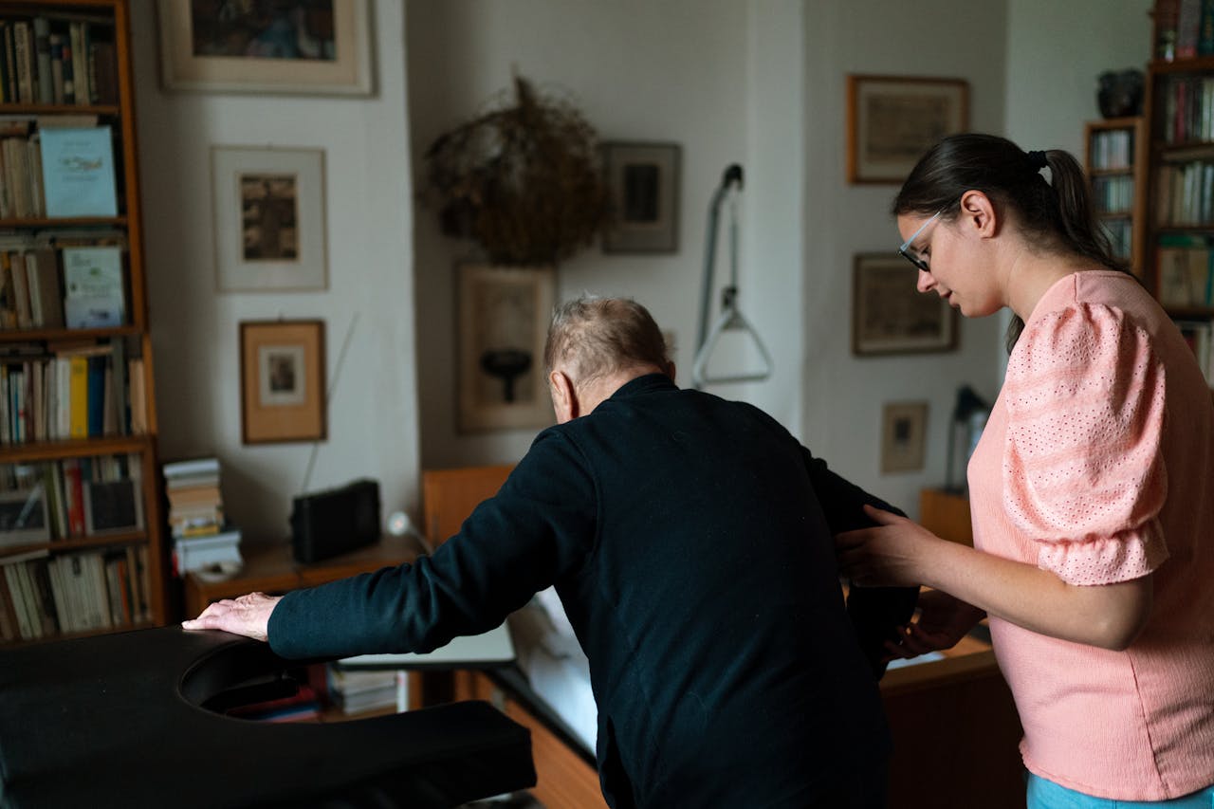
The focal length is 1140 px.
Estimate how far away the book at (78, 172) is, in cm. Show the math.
Endpoints: (78, 127), (78, 218)
Physical span ≈ 27.5 cm
Span in the image = 218 - 127 = 91 px
Distance from the camera = focal length * physical span / span in the image = 1140 * 27.5 / 91 = 344.5 cm
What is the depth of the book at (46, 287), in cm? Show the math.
Endpoints: (40, 248), (49, 328)
Physical span ≈ 24.7 cm
Span in the image = sqrt((49 - 40)^2 + (328 - 248)^2) = 81 px
Distance from the camera = focal length * physical span / span in the image = 1140 * 24.7 / 81 = 347.6 cm
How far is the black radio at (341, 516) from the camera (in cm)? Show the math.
Endpoints: (289, 522), (381, 522)
Physical span ≈ 30.4 cm
Span in the image = 381 - 289 = 92 px
Distance from the camera = focal length * physical span / span in the image = 1140 * 30.4 / 92 = 376.7 cm
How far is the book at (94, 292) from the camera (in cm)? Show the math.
Endpoints: (94, 245), (94, 329)
Physical span ≈ 25.9 cm
Span in the image = 329 - 245 = 84 px
Distance from the camera = focal length * physical span / span in the image = 1140 * 25.9 / 84 = 351.5 cm
